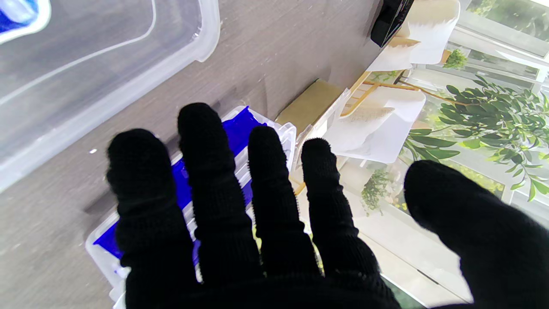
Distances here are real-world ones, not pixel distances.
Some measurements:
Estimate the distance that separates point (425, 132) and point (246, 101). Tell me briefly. I'd say 53.3cm.
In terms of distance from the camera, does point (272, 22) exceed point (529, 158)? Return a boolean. False
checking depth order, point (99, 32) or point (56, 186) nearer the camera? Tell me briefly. Going with point (99, 32).
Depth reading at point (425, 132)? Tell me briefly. Around 60.3cm.
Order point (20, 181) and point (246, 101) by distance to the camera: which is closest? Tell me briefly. Point (20, 181) is in front.
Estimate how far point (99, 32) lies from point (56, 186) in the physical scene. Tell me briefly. approx 9.3cm
